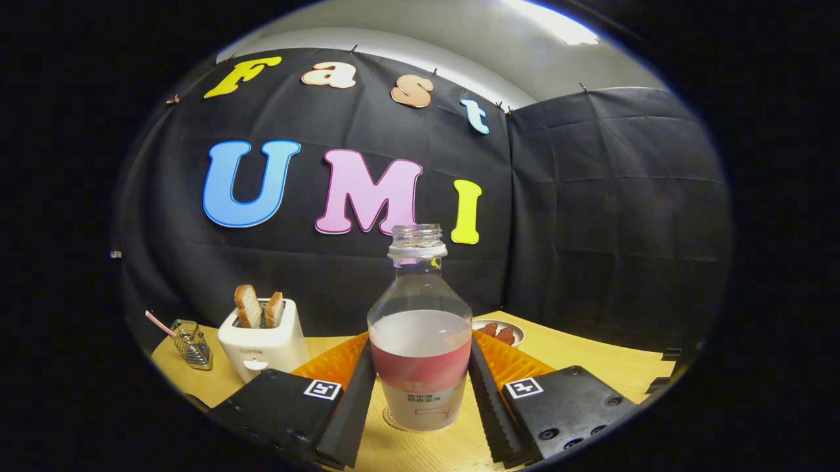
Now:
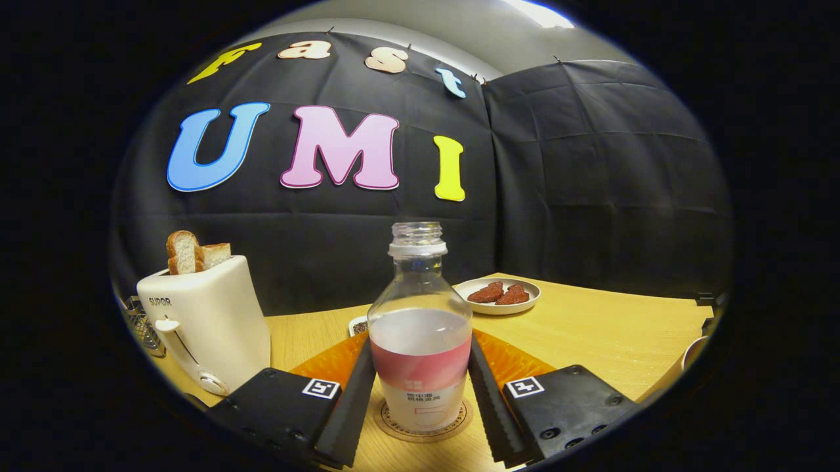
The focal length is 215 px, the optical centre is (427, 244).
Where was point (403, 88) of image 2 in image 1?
[427, 126]
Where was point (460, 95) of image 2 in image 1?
[483, 131]
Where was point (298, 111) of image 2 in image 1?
[328, 155]
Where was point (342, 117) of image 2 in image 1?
[369, 162]
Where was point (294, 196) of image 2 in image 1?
[327, 240]
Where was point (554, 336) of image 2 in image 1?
hidden
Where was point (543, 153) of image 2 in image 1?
[559, 196]
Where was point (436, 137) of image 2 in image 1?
[456, 181]
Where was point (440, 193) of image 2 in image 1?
[456, 237]
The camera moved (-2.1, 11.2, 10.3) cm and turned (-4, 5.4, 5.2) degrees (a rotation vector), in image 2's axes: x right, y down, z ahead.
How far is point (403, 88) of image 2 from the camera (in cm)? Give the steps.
In image 1: (427, 126)
Lens distortion: too large to triangulate
Depth by eye ≈ 62.9 cm
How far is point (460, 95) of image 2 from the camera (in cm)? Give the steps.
In image 1: (483, 131)
Lens distortion: too large to triangulate
Depth by eye ≈ 85.8 cm
